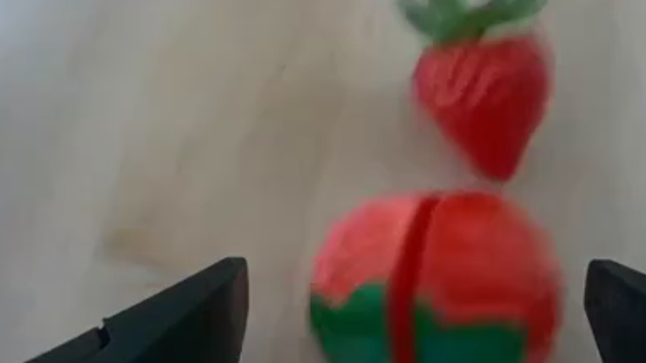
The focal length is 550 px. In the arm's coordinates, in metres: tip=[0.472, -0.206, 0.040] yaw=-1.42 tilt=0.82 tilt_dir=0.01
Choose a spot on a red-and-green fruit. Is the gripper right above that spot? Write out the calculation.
Red-and-green fruit: pixel (438, 273)
Going straight down, the gripper lands at: (420, 284)
Error right in the picture ≈ -0.003 m
Error up in the picture ≈ -0.005 m
Picture right, in the arm's axes = (cos(yaw), sin(yaw)) = (cos(-1.42), sin(-1.42)) = (0.150, -0.989)
Picture up, in the arm's axes = (-sin(yaw), cos(yaw)) = (0.989, 0.150)
Move = error right × picture right + error up × picture up = -0.003 × (0.150, -0.989) + (-0.005) × (0.989, 0.150) = (-0.005, 0.002) m
Target = tip + move = (0.472, -0.206) + (-0.005, 0.002) = (0.467, -0.204) m
Distance to move = √((-0.005)² + 0.002²) = 0.005 m
Lined up (within 0.02 m)? 0.005 < 0.02, so yes
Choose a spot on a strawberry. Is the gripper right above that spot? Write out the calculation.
Strawberry: pixel (484, 72)
Going straight down, the gripper lands at: (420, 284)
Error right in the picture ≈ 0.011 m
Error up in the picture ≈ 0.041 m
Picture right, in the arm's axes = (cos(yaw), sin(yaw)) = (cos(-1.42), sin(-1.42)) = (0.150, -0.989)
Picture up, in the arm's axes = (-sin(yaw), cos(yaw)) = (0.989, 0.150)
Move = error right × picture right + error up × picture up = 0.011 × (0.150, -0.989) + 0.041 × (0.989, 0.150) = (0.042, -0.005) m
Target = tip + move = (0.472, -0.206) + (0.042, -0.005) = (0.514, -0.211) m
Distance to move = √(0.042² + (-0.005)²) = 0.042 m
Lined up (within 0.02 m)? 0.042 ≥ 0.02, so no
